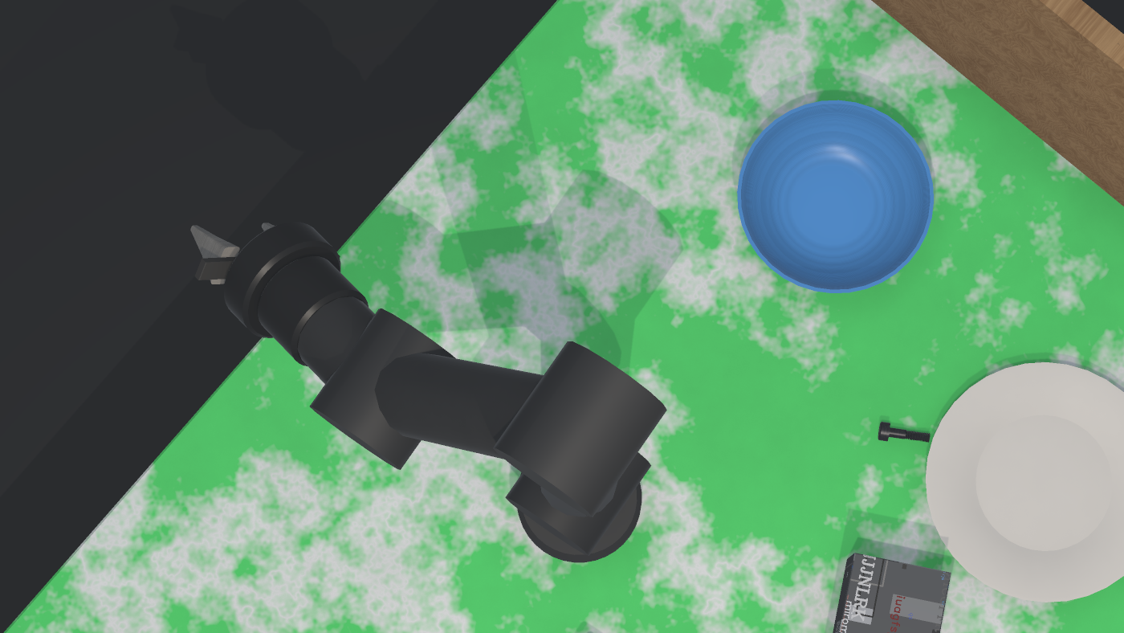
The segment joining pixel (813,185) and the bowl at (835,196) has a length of 0.02 meters.
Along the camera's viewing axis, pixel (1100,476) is 2.42 meters out.
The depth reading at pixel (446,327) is 2.45 meters.
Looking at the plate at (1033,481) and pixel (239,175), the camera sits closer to the plate at (1033,481).
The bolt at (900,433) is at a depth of 2.42 meters.
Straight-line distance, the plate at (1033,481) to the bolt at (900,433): 0.11 meters.
